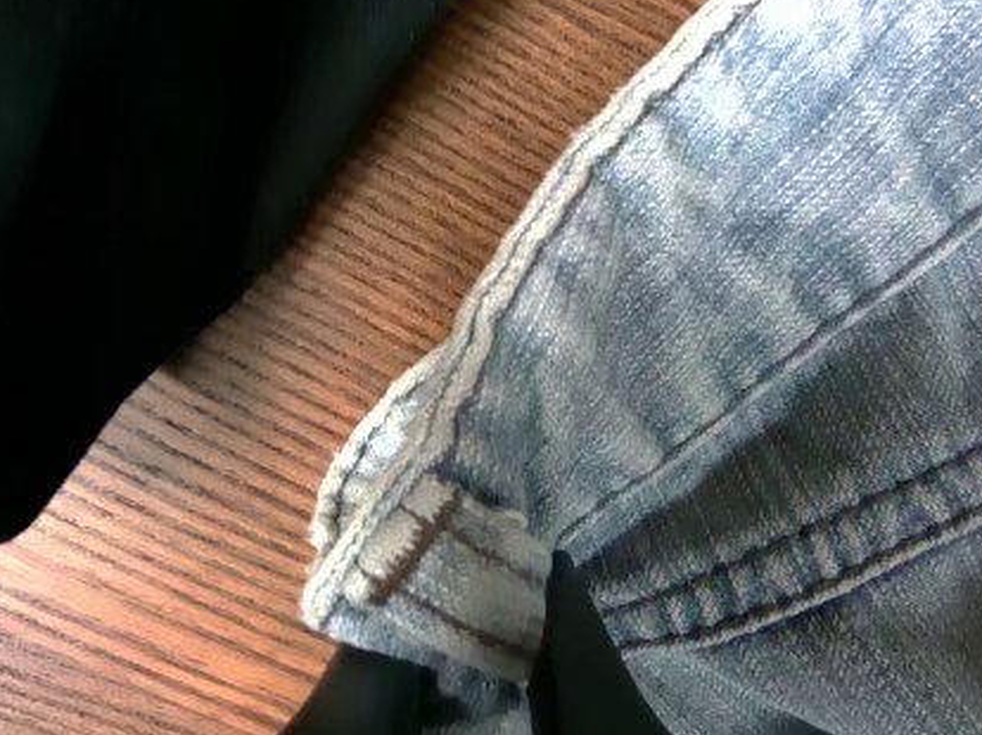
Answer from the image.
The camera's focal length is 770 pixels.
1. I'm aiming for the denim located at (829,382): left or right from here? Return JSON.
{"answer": "right"}
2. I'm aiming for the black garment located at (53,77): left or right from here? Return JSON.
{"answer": "left"}
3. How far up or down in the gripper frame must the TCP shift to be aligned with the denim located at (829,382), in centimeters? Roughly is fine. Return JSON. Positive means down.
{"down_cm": -2}
